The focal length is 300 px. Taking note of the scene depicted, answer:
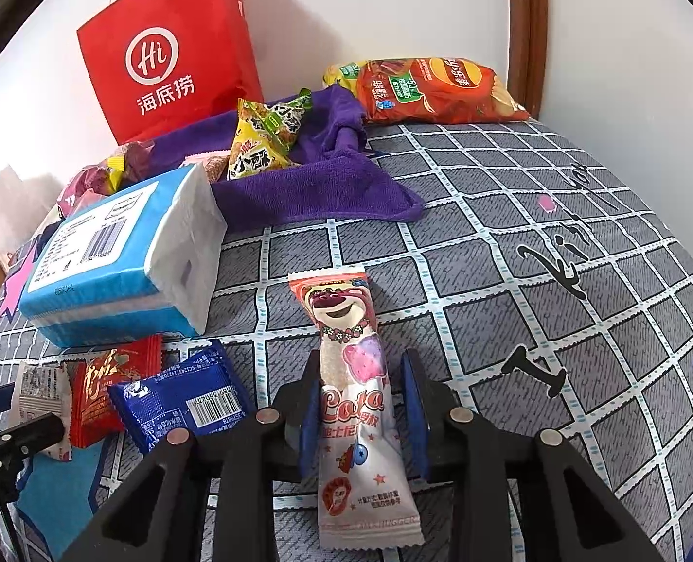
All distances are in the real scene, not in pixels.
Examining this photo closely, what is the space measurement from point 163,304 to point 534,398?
16.5 cm

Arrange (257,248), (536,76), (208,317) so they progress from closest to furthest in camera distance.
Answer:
(208,317) < (257,248) < (536,76)

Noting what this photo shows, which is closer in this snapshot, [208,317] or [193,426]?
[193,426]

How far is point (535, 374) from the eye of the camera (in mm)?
104

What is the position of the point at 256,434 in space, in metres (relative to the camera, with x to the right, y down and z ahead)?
(-0.024, 0.040, 0.069)

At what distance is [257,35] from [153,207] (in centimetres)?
41.1

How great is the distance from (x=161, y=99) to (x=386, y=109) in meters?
0.302

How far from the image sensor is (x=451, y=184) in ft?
0.647

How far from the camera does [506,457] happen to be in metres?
0.060

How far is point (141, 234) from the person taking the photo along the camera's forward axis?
0.115 m

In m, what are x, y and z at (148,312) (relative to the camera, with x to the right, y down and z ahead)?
(-0.096, 0.015, 0.121)

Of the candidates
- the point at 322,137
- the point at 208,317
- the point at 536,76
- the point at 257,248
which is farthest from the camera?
the point at 536,76

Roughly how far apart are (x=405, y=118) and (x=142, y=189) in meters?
0.248

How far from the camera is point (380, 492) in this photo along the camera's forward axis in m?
0.074

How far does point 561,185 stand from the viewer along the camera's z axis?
0.193 m

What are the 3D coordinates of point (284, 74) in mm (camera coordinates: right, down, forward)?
(-106, -337, 397)

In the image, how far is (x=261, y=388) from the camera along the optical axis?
12.0cm

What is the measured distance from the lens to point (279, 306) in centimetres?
14.9

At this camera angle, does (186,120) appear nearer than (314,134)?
No

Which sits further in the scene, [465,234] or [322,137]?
[322,137]

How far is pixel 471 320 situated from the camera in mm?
127

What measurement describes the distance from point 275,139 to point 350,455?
0.240m
